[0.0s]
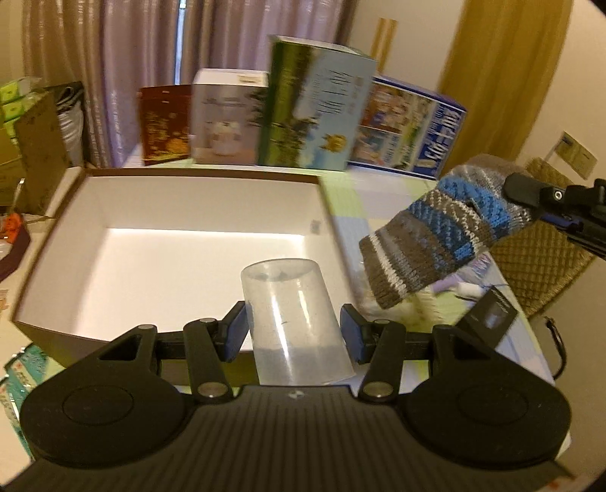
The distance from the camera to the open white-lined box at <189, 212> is 398 mm.
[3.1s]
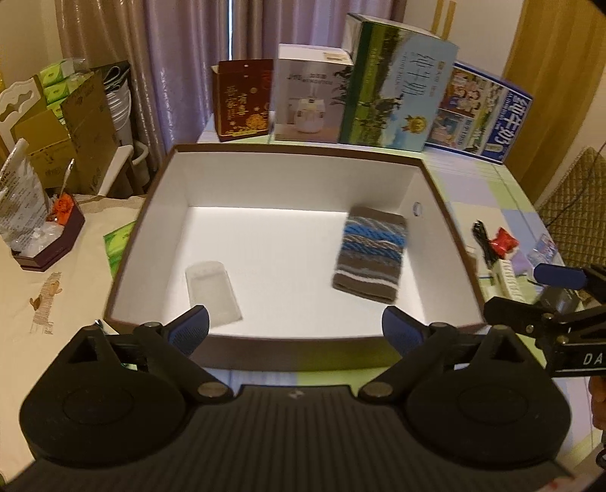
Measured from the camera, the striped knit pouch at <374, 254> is 368 mm away.
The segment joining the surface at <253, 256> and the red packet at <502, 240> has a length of 428 mm.
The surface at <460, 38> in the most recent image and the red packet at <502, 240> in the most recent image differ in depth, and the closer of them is the red packet at <502, 240> in the most recent image.
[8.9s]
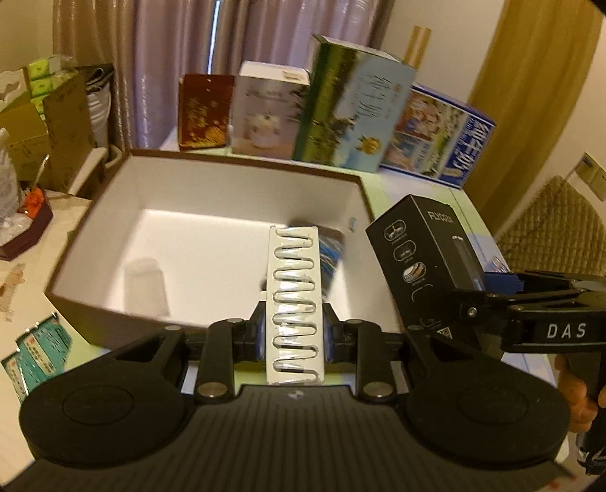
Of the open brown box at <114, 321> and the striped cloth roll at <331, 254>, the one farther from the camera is the striped cloth roll.
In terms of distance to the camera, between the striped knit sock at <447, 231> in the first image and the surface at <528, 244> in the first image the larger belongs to the surface at <528, 244> in the first image.
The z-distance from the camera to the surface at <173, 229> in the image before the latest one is 351 mm.
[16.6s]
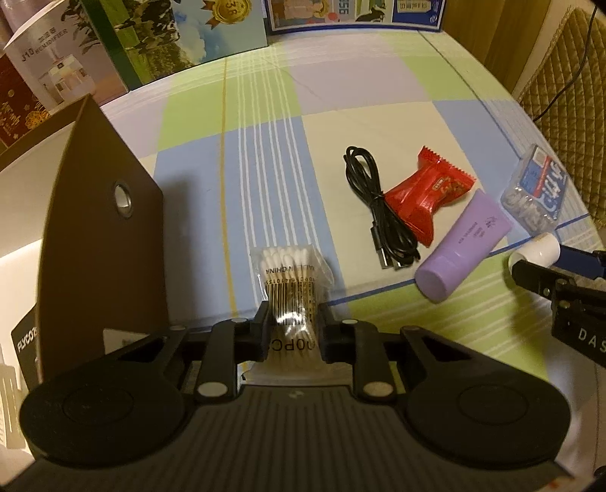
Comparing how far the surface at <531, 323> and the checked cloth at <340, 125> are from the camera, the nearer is the surface at <531, 323>.
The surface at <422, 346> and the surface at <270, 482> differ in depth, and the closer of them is the surface at <270, 482>.
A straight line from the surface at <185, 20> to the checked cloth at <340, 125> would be 234 mm long.
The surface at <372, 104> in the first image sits 556 mm from the camera.
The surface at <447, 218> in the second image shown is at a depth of 299 mm.
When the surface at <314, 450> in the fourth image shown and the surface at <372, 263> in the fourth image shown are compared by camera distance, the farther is the surface at <372, 263> in the fourth image shown.
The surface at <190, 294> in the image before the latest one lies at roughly 345 mm from the camera.
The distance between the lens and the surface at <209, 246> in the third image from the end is 378 mm.
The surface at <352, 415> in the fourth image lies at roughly 52 mm from the camera.
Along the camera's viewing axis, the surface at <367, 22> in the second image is 359 mm out.
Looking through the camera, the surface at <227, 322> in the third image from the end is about 314 mm away.
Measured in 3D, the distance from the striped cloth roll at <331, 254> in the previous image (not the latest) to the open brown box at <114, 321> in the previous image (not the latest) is 302 mm.
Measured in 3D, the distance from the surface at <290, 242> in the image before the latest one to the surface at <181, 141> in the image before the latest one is 490 mm.
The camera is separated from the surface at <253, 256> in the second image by 376 mm.
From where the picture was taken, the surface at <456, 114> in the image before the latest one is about 550 mm away.
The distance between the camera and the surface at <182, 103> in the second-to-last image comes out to 467 mm.
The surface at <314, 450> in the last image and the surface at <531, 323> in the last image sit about 223 mm from each other.
